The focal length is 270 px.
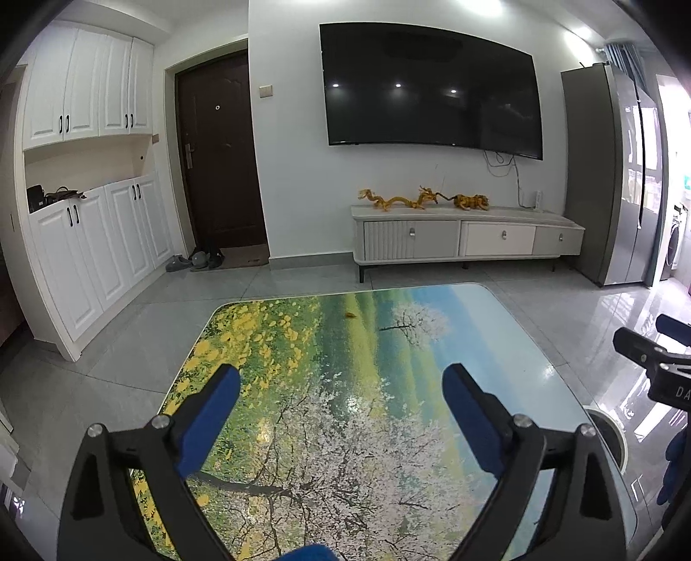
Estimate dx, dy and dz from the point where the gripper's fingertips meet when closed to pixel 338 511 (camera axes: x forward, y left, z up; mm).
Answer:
(51, 3, -168)

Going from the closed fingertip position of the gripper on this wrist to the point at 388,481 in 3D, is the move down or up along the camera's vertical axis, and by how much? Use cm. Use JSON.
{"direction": "down", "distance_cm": 15.0}

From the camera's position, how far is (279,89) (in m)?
1.290

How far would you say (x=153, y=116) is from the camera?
1.563 meters

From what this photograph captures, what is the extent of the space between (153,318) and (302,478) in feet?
5.463

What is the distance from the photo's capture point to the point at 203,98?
1.725 metres

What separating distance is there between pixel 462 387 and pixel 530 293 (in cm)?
167.3

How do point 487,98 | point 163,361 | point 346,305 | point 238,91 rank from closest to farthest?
1. point 346,305
2. point 163,361
3. point 487,98
4. point 238,91

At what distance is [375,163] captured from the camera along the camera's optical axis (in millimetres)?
1518

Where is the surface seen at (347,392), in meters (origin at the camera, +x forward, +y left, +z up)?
(0.318, -0.007, -0.128)

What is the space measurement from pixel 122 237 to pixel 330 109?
174.4 cm

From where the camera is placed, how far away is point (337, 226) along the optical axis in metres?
1.728

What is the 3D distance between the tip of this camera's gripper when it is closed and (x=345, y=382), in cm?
22.0

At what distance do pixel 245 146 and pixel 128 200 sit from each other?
1.110 metres

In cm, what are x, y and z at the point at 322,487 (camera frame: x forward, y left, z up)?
(20.6, 1.8, -19.1)

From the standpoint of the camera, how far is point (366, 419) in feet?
0.913

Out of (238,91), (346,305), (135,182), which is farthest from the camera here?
(238,91)

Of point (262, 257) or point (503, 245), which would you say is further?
point (262, 257)

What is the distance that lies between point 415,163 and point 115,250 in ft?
7.208

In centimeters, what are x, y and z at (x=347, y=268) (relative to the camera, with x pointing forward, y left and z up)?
(180.5, -3.6, 15.5)

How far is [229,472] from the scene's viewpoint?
21.6 centimetres

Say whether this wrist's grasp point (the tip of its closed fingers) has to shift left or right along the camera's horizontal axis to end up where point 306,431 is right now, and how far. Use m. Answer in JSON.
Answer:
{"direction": "left", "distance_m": 0.040}

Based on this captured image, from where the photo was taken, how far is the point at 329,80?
3.946ft

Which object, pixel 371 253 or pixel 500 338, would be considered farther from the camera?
pixel 371 253

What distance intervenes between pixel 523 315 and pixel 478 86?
4.818 feet

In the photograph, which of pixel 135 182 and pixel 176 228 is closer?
pixel 135 182

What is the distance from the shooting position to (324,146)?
1.473 metres
